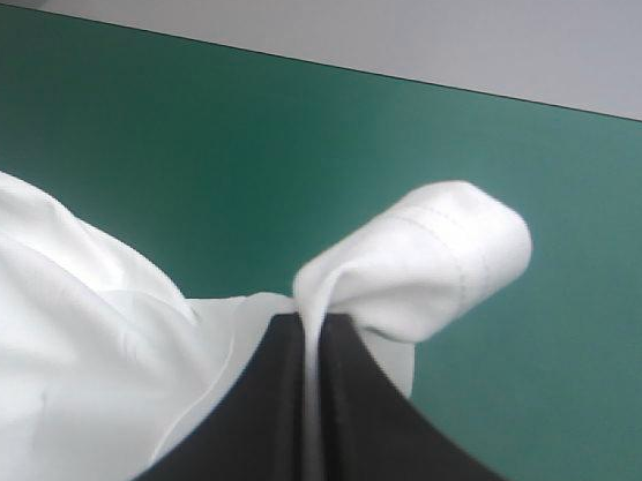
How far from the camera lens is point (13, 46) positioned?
596mm

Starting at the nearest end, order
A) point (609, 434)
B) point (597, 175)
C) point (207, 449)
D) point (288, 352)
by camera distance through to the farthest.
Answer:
point (207, 449), point (288, 352), point (609, 434), point (597, 175)

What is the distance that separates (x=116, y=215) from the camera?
1.473 ft

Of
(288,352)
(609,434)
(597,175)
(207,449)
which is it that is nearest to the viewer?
(207,449)

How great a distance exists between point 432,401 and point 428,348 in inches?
1.34

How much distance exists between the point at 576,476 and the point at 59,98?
1.698 ft

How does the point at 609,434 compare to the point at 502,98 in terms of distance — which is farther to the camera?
the point at 502,98

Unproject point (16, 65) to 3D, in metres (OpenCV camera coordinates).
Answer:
(-0.315, -0.182, 0.575)

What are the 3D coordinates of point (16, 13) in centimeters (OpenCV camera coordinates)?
(-34.9, -26.1, 63.5)

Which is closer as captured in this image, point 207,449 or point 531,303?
point 207,449

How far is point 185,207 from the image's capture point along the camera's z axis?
1.480ft

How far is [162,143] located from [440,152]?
0.241 metres

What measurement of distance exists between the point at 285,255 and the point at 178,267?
0.259 feet

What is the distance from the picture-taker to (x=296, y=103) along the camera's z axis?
1.712 ft

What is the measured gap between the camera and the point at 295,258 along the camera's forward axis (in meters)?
0.416

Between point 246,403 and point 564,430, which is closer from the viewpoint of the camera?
point 246,403

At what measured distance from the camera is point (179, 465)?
6.9 cm

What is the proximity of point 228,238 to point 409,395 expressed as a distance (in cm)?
17.4

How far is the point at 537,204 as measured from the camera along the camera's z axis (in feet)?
1.437

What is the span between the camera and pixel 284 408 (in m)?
0.084

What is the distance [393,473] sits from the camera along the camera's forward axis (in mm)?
68

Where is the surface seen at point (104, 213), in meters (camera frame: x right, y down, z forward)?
(-0.173, -0.021, 0.450)

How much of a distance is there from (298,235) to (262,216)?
3.5 cm
